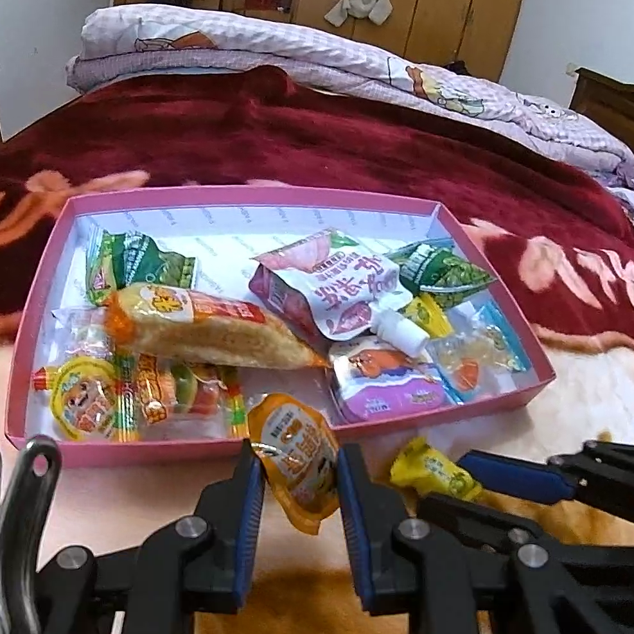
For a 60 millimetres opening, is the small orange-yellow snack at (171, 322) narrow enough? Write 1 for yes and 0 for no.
1
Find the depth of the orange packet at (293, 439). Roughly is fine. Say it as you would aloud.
one hundred fourteen millimetres
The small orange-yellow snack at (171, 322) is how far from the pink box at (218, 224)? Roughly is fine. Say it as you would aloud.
one hundred thirty-four millimetres
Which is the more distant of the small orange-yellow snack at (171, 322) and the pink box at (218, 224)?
the pink box
